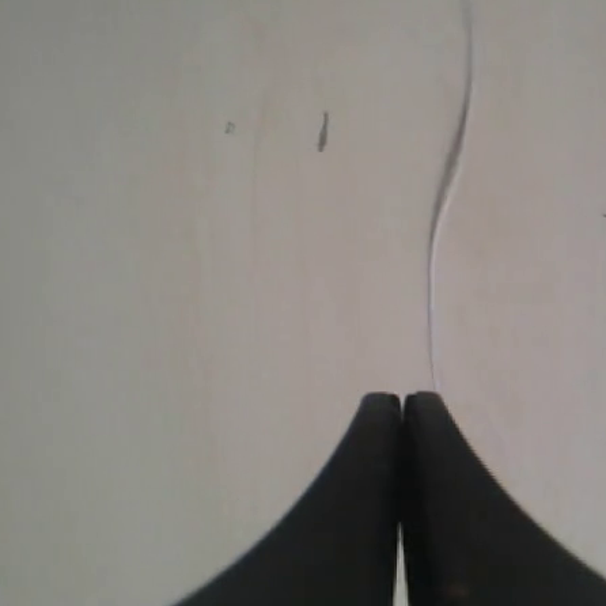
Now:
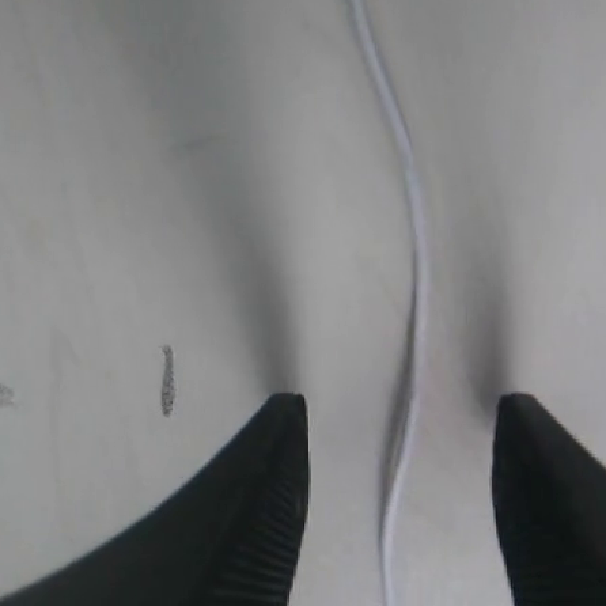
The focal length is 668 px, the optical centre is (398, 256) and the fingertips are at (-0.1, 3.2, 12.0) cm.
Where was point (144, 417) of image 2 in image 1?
[307, 151]
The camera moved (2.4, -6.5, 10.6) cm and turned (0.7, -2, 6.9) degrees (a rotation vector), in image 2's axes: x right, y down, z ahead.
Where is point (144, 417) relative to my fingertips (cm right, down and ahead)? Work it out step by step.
Same point in image 1: (307, 151)
Lens distortion: small
With the camera's turn undone = (307, 151) rotated by (-0.7, 2, -6.9) degrees = (319, 170)
Shift in y = 170 - 417 = -247 px
Pixels from centre = 170 - 256 = -86 px
Depth = (focal length · move down - pixels from centre · move ahead) / shift = (668 · (-6.5) - (-86) · 10.6) / (-247) = (-4342 - (-911.6)) / (-247) = -3430.4 / (-247) = 13.9 cm
Right of the camera = (x - centre x) · depth / focal length = (144 - 398) · 13.9 / 668 = -5.3 cm
Down from the camera = (y - centre y) · depth / focal length = (417 - 256) · 13.9 / 668 = 3.4 cm
From the fingertips = (right, down, depth) - fingertips = (-5.3, 3.4, 13.9) - (-0.1, 3.2, 12.0) = (-5.2, 0.2, 1.9) cm
Between the fingers? no
